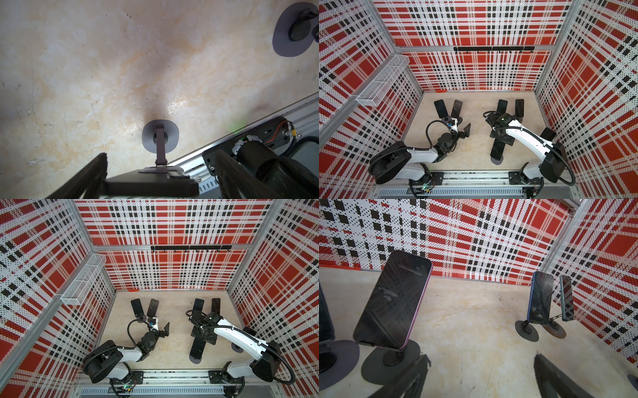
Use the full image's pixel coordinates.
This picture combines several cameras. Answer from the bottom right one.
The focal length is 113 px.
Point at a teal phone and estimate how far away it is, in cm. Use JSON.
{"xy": [567, 299], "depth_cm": 39.5}
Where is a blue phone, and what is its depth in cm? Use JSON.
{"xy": [540, 297], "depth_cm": 34.2}
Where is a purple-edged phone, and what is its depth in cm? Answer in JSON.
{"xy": [393, 300], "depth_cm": 17.8}
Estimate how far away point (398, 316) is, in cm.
17.6
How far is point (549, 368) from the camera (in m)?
0.076
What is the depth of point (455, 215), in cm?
45.2
